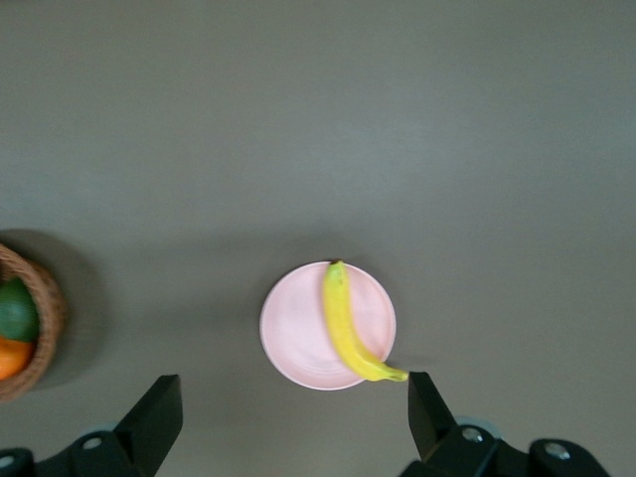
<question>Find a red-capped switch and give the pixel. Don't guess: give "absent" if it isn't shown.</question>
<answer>absent</answer>
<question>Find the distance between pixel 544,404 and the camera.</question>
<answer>609 millimetres.</answer>
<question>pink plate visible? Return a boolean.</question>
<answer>true</answer>
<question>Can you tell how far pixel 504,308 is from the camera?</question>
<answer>The camera is 589 millimetres from pixel 504,308.</answer>
